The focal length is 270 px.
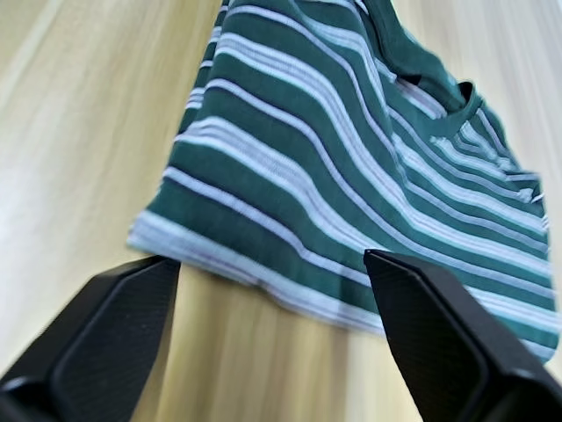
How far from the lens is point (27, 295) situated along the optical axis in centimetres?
7.6

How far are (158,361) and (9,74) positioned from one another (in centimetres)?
10.7

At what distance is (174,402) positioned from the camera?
0.09m

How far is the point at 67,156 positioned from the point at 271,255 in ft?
0.25

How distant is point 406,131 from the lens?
162mm

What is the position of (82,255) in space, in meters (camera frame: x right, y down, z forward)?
(-0.062, 0.009, 0.084)

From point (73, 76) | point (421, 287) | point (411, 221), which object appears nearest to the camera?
point (421, 287)

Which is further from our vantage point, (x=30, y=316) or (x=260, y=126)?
(x=260, y=126)

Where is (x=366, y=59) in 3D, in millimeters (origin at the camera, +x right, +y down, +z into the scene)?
(47, -90, 143)

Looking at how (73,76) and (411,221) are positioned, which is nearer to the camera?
(73,76)

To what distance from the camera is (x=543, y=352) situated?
0.15 metres

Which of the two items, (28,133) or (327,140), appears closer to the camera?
(28,133)

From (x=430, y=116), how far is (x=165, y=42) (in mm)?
165

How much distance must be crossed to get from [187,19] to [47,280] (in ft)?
0.39

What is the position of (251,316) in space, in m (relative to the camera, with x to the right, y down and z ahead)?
(-0.010, 0.034, 0.100)

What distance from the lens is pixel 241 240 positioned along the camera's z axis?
3.73 inches

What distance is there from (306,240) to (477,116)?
0.611ft

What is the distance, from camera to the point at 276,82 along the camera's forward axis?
4.37 inches

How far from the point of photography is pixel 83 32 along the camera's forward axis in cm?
10.0

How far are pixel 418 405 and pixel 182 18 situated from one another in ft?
0.55

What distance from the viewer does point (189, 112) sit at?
10.6cm

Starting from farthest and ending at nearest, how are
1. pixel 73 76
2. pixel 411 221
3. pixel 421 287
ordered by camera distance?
pixel 411 221
pixel 73 76
pixel 421 287

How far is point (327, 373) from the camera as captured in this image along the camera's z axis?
4.32 inches
